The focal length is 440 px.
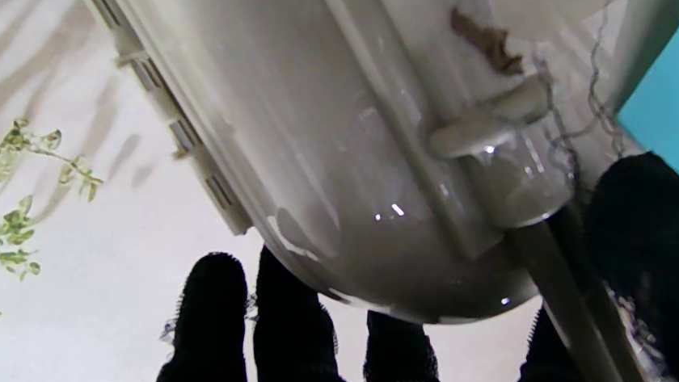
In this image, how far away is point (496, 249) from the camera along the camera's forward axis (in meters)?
0.074

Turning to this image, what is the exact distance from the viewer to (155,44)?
81mm

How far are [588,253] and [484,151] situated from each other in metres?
0.027

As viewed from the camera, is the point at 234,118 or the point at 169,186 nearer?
the point at 234,118

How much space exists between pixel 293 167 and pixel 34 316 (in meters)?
0.265

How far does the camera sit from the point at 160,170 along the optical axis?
283mm

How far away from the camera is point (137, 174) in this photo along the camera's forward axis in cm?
27.9

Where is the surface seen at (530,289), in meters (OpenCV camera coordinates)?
(0.035, 0.018, 0.078)

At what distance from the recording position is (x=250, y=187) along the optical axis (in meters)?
0.085

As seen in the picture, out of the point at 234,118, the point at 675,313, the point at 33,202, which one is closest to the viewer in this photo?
the point at 675,313

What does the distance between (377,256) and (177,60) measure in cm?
4.9

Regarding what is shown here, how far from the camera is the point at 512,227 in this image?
7.1cm

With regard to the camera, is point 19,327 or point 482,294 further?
point 19,327

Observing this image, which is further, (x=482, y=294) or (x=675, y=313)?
(x=482, y=294)

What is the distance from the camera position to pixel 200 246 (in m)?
0.296

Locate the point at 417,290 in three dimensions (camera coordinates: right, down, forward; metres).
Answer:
(0.014, 0.018, 0.079)

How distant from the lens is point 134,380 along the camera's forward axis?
29.2cm

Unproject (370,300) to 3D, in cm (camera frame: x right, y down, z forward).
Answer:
(0.6, 2.1, 8.3)

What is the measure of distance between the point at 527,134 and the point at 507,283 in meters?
0.027

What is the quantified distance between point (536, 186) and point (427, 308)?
1.17 inches

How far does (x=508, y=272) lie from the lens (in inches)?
3.00

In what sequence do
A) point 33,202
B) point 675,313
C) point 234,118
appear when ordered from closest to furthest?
point 675,313
point 234,118
point 33,202
